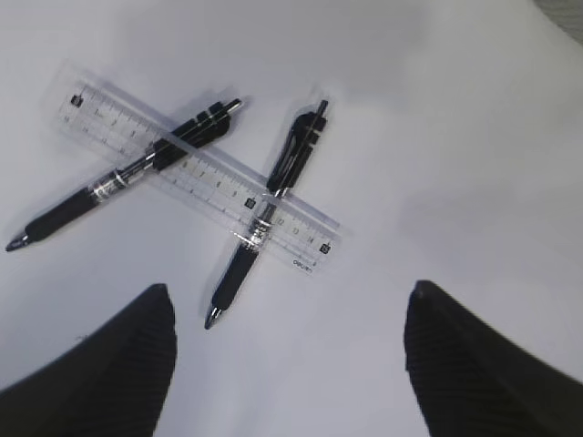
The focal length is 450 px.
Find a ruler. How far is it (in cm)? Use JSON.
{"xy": [94, 113], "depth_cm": 22.6}
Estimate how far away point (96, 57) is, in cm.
23.1
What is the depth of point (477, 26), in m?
0.250
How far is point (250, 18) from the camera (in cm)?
23.6
